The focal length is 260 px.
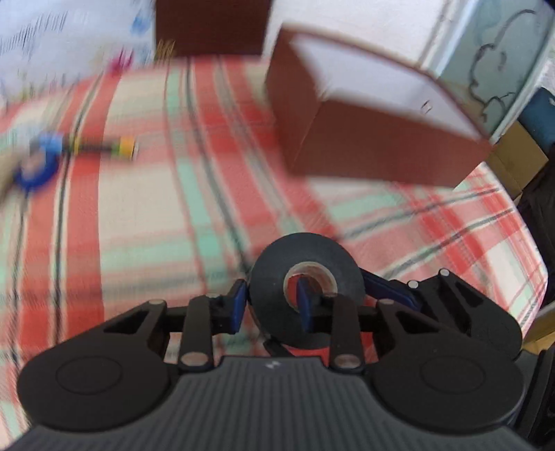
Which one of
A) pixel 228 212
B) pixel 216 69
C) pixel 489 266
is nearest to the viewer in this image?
pixel 228 212

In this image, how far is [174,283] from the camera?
16.9cm

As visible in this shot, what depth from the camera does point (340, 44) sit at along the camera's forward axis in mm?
285

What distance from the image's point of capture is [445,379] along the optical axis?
0.044 m

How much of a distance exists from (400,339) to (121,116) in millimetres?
335

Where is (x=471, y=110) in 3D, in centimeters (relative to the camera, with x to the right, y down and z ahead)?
(85.6, -48.6, 77.1)

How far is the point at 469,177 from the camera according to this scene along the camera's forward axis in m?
0.355

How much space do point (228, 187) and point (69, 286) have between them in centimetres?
16.0

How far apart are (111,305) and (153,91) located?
0.934 ft

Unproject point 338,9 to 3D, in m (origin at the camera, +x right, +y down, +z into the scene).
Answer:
(0.142, -0.449, 0.389)

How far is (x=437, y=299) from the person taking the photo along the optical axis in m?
0.127

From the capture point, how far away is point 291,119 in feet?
0.789

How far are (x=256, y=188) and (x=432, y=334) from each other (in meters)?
0.195

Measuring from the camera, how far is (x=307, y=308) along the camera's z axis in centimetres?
10.5

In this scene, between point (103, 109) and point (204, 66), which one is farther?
point (204, 66)

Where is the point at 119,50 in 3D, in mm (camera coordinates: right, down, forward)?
(-257, -295, 309)

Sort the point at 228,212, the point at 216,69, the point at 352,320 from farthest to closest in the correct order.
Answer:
1. the point at 216,69
2. the point at 228,212
3. the point at 352,320

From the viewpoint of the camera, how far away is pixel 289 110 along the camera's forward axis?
24.3cm

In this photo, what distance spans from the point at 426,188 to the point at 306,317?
0.961 feet

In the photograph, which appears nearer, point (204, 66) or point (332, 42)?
point (332, 42)

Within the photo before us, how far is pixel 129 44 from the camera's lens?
30.8 centimetres

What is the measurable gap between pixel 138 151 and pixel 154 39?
10.38 inches

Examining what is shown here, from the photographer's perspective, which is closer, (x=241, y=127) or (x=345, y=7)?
(x=241, y=127)
